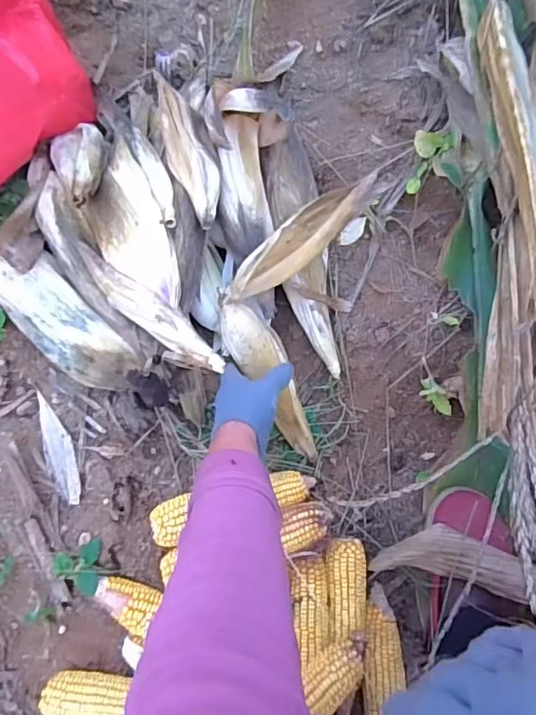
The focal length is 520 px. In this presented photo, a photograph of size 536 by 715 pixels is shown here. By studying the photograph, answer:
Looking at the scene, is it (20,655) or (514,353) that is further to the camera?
(20,655)

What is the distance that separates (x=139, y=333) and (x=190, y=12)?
0.504m

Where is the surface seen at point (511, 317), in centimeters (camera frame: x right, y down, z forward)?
(21.8, -3.6, 46.4)

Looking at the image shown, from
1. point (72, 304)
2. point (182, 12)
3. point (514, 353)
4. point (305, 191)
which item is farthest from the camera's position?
point (182, 12)

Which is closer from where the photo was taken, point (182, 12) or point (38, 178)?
point (38, 178)

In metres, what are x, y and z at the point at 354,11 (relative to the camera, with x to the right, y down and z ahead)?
(0.111, -0.443, 0.664)

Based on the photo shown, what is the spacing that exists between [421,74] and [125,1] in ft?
1.450

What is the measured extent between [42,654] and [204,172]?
1.914 feet

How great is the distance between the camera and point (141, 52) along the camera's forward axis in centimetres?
73.0

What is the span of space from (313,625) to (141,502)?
0.776ft

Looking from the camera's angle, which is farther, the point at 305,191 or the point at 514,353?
the point at 305,191

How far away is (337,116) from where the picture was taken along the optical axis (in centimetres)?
66.7

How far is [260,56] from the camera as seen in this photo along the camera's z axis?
0.678 m

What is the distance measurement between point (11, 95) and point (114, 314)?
234 mm

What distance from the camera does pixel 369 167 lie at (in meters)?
0.645

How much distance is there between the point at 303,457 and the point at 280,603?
33.1cm

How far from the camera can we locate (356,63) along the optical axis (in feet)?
2.184

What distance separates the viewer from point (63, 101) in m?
0.567

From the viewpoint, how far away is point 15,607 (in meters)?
0.614

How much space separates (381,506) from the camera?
65.9cm

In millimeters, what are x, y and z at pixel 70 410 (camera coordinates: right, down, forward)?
(-230, 61, 601)

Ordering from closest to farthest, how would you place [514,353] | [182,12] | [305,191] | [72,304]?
[514,353] < [72,304] < [305,191] < [182,12]

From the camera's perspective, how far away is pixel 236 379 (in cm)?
55.1
